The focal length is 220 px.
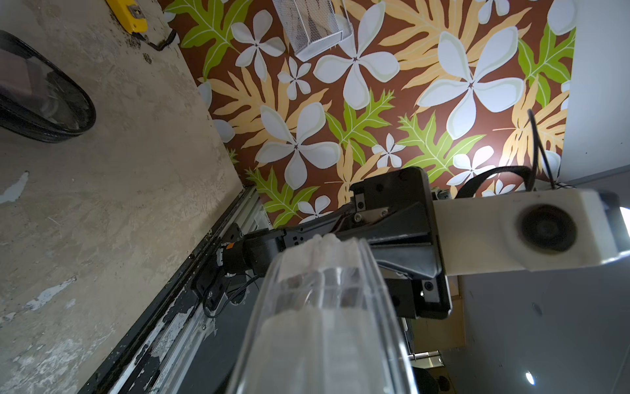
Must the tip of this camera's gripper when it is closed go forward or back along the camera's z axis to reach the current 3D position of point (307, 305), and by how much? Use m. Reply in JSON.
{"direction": "back", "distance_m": 0.022}

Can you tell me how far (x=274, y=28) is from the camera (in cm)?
57.7

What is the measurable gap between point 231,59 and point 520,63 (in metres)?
0.764

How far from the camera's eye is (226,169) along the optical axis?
61.1 cm

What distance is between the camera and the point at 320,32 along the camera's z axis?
56.7 cm

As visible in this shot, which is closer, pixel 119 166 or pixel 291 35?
pixel 119 166

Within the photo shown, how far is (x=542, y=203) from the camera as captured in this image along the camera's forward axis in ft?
0.361

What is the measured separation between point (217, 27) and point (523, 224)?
735 mm

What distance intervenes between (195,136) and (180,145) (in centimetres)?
6.5

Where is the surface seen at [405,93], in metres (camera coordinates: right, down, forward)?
(0.255, -0.262, 0.608)

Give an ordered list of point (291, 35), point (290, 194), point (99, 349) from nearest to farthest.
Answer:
point (99, 349), point (291, 35), point (290, 194)

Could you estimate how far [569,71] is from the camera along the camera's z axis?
0.574m

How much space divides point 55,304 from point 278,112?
56.8cm

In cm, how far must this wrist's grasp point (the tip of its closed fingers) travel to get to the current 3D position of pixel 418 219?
8.6

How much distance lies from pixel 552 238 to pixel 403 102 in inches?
23.26

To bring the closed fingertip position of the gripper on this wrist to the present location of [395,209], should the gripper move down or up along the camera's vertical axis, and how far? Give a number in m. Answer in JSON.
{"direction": "up", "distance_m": 0.041}

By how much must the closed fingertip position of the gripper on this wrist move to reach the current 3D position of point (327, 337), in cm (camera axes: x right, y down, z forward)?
(0.4, -1.2, -3.1)

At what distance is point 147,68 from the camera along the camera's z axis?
0.426 meters

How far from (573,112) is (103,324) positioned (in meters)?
1.094

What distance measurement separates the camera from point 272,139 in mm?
688

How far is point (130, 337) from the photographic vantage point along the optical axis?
0.930ft

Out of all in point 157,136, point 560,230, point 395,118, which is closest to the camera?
point 560,230

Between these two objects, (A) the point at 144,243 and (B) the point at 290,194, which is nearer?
(A) the point at 144,243

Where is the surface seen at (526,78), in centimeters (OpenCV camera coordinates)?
(56.4, -28.6, 58.2)

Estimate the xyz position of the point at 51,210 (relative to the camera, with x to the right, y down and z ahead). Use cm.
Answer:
(-28.5, 1.6, 24.0)

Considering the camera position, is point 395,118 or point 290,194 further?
point 290,194

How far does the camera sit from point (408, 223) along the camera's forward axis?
13.3 centimetres
